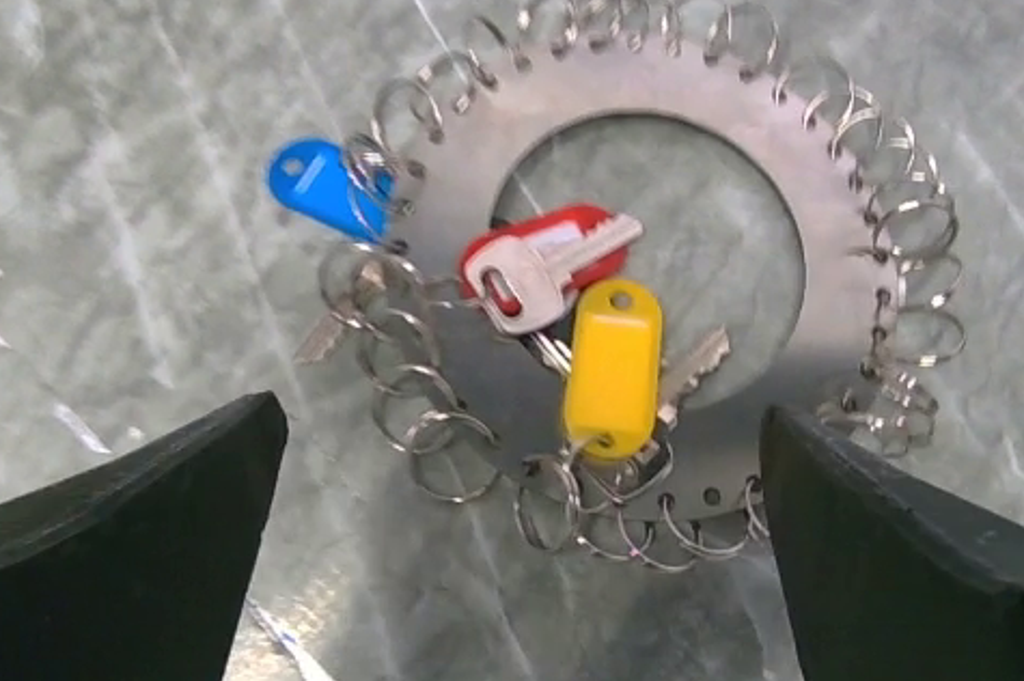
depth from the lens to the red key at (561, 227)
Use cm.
23 cm
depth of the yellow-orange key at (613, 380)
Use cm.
21 cm
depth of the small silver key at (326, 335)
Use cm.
22 cm
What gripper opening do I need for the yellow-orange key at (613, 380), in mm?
21 mm
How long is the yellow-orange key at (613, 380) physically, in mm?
48 mm
